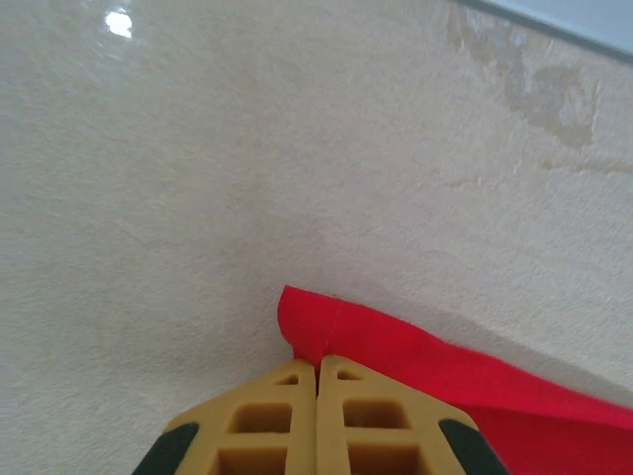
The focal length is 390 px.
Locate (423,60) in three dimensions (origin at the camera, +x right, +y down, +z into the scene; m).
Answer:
(0.032, -0.051, 0.111)

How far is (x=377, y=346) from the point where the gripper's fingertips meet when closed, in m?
0.019

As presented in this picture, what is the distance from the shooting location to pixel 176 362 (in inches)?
3.93

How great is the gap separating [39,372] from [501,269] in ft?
0.416

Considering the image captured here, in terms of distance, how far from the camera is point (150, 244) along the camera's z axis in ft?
0.331

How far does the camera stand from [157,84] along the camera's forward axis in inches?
4.06

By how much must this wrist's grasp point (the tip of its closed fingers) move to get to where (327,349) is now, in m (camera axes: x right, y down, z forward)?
(0.003, -0.005, 0.006)

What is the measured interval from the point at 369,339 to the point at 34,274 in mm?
88

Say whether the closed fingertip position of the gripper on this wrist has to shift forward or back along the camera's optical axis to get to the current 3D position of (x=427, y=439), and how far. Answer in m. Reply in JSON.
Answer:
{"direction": "back", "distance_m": 0.035}

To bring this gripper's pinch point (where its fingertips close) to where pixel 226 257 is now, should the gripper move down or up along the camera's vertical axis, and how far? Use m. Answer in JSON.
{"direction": "up", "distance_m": 0.028}

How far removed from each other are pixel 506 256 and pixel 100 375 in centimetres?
11.5

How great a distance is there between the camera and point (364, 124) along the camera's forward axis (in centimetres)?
10.8

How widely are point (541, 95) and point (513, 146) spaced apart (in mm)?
19

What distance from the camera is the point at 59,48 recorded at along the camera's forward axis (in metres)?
0.101

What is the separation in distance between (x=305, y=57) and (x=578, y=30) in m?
0.086

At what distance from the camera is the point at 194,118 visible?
0.104 m

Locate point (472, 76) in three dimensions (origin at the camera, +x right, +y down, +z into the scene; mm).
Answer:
(47, -47, 113)

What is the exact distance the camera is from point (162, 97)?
0.103 meters

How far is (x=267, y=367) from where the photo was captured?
10.2 centimetres

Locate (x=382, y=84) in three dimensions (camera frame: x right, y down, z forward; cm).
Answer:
(2.0, -4.3, 11.0)

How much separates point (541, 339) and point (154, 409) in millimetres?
109

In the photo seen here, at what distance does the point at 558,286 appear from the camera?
0.112 meters
